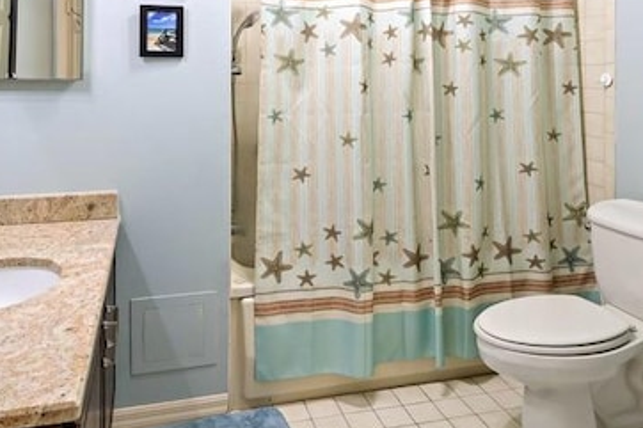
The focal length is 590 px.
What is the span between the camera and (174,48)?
2.06m

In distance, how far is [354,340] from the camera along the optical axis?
7.74 feet

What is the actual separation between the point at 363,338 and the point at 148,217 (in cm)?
94

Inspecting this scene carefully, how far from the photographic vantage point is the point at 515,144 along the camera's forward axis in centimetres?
253

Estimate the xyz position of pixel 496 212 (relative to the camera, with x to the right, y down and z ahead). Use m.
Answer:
(0.74, -0.01, 2.54)

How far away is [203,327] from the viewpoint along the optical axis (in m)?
2.22

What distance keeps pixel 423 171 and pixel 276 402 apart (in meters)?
1.09

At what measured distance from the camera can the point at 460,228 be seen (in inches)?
98.4

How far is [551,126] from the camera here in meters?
2.59

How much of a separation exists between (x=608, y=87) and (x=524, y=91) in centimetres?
33

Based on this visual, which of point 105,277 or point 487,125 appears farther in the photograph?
point 487,125

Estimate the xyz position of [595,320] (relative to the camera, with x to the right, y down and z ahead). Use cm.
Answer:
(91, 35, 203)

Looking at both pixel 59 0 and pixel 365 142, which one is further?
pixel 365 142

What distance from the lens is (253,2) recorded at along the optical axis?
8.40 ft

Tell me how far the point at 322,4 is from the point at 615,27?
121 centimetres

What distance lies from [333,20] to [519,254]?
1264mm

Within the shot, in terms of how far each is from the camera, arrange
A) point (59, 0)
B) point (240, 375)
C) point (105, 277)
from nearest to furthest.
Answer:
point (105, 277), point (59, 0), point (240, 375)

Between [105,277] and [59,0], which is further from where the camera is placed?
[59,0]

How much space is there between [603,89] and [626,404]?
125 centimetres

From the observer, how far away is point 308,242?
2.30m

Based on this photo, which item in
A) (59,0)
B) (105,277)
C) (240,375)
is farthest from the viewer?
(240,375)

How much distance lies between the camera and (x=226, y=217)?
7.25 feet

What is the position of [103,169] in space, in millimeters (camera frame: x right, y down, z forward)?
(-766, -158, 2058)
